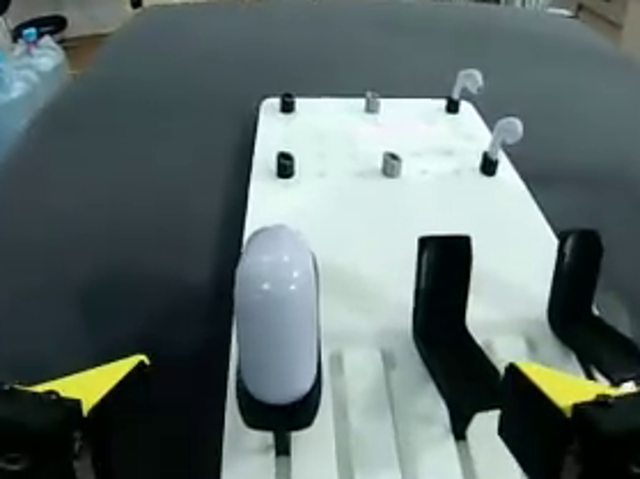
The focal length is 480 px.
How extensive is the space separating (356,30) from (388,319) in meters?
0.409

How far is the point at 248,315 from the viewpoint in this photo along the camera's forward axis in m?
0.132

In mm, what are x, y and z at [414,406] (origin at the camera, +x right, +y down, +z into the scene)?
(33, 60, 162)

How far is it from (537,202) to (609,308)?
0.280 feet

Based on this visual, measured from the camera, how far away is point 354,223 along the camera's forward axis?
239 mm

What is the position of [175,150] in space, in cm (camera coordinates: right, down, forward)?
(-9.6, -5.8, 30.5)

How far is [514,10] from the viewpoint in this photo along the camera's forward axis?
631 millimetres

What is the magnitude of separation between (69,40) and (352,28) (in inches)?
111.21

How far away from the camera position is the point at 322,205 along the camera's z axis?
25.0 cm

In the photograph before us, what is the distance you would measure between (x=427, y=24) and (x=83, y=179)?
0.446 metres

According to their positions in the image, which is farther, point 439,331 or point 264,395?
point 439,331

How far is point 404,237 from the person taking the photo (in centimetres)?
23.2

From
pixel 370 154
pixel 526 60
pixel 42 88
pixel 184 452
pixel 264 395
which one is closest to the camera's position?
pixel 264 395

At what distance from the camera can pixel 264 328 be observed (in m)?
0.131

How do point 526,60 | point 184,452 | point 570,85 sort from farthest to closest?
point 526,60
point 570,85
point 184,452

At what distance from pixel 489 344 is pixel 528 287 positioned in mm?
41

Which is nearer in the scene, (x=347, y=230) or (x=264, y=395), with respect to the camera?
(x=264, y=395)

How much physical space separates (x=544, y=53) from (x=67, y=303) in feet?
1.714

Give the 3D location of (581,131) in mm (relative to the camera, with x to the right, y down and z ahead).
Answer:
(209, -82, 338)

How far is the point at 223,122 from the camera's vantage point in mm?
333

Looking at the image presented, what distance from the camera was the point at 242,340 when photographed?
0.134 metres

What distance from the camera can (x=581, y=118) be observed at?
35.9 centimetres

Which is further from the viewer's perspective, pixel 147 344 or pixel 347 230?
pixel 347 230
